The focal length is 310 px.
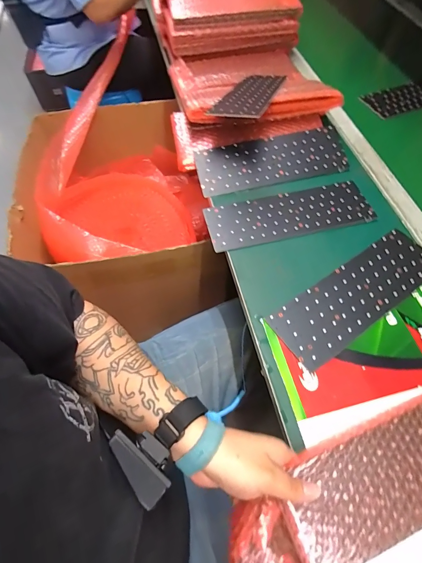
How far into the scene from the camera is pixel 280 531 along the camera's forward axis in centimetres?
29.4

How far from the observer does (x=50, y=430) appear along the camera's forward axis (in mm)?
209

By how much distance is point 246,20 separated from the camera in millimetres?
679

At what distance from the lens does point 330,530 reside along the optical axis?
291mm

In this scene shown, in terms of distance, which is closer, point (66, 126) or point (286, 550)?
point (286, 550)

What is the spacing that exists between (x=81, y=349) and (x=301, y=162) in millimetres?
493

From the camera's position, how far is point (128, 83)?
3.879 ft

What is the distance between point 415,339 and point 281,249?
0.733ft

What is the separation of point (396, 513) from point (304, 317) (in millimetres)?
225

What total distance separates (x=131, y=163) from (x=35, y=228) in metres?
0.495

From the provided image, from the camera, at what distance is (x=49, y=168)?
0.865 m

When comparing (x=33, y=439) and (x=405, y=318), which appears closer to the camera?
(x=33, y=439)

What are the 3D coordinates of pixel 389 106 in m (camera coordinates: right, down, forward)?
(0.408, -0.399, 0.702)

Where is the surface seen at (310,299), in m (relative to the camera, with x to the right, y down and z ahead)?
(0.144, 0.027, 0.445)

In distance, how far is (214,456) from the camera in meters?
0.284

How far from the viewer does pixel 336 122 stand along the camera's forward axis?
0.637 m

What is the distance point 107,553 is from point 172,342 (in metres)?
0.351

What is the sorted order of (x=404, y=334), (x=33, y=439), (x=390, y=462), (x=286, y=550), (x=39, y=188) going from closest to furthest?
(x=33, y=439) < (x=286, y=550) < (x=390, y=462) < (x=404, y=334) < (x=39, y=188)

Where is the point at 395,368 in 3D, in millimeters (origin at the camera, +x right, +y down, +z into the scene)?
(238, 112, 398)

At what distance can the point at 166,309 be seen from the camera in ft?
2.723

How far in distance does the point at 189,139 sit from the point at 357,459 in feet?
1.853

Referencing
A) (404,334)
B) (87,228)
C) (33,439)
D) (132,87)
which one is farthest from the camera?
(132,87)

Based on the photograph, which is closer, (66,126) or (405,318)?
(405,318)
